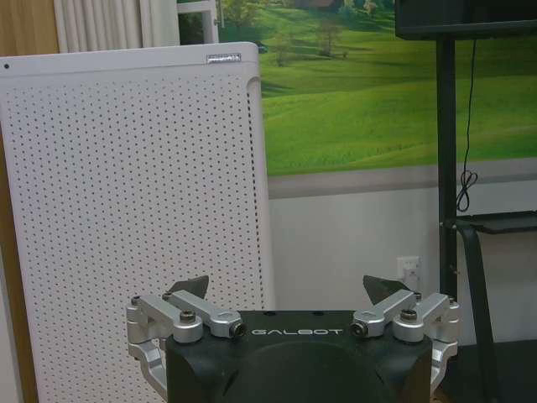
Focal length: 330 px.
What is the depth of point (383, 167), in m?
1.224
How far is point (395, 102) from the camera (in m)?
1.201
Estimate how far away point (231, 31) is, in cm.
117.7
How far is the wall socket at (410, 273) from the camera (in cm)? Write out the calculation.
Actual span ≈ 7.8 cm
Endpoints: (398, 273), (419, 273)
Apparent span = 419 − 398 = 21 px
Distance = focal length × actual span / apparent span = 330 × 7.8 / 21 = 122.6 cm
